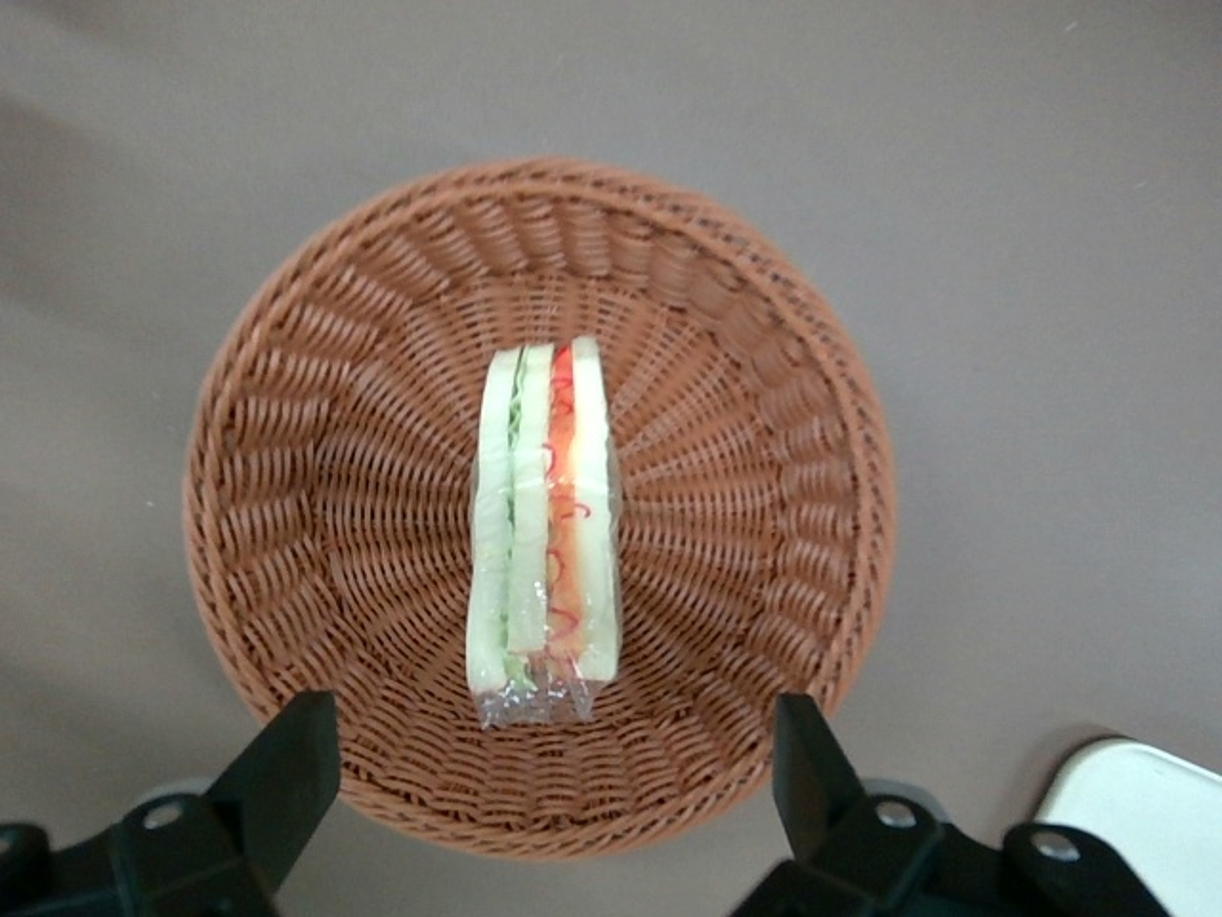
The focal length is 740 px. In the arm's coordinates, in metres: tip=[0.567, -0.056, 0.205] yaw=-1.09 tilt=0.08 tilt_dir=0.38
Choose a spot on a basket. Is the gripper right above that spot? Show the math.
Basket: at (764, 478)
Going straight down, the gripper lands at: (575, 607)
Gap right in the image ≈ 0.085 m
Gap up in the image ≈ 0.030 m
Image right, in the arm's axes = (cos(yaw), sin(yaw)) = (cos(-1.09), sin(-1.09)) = (0.462, -0.887)
Image up, in the arm's axes = (-sin(yaw), cos(yaw)) = (0.887, 0.462)
Move = gap right × image right + gap up × image up = 0.085 × (0.462, -0.887) + 0.030 × (0.887, 0.462) = (0.066, -0.062) m
New position = tip + move = (0.567, -0.056) + (0.066, -0.062) = (0.633, -0.118) m
Length of the move = √(0.066² + (-0.062)²) = 0.091 m
Lined up (within 0.02 m)? 0.091 ≥ 0.02, so no
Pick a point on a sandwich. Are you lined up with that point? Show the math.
Sandwich: at (543, 528)
Going straight down, the gripper lands at: (575, 607)
Gap right in the image ≈ -0.011 m
Gap up in the image ≈ 0.025 m
Image right, in the arm's axes = (cos(yaw), sin(yaw)) = (cos(-1.09), sin(-1.09)) = (0.462, -0.887)
Image up, in the arm's axes = (-sin(yaw), cos(yaw)) = (0.887, 0.462)
Move = gap right × image right + gap up × image up = -0.011 × (0.462, -0.887) + 0.025 × (0.887, 0.462) = (0.017, 0.021) m
New position = tip + move = (0.567, -0.056) + (0.017, 0.021) = (0.584, -0.035) m
Length of the move = √(0.017² + 0.021²) = 0.027 m
Lined up (within 0.02 m)? 0.027 ≥ 0.02, so no
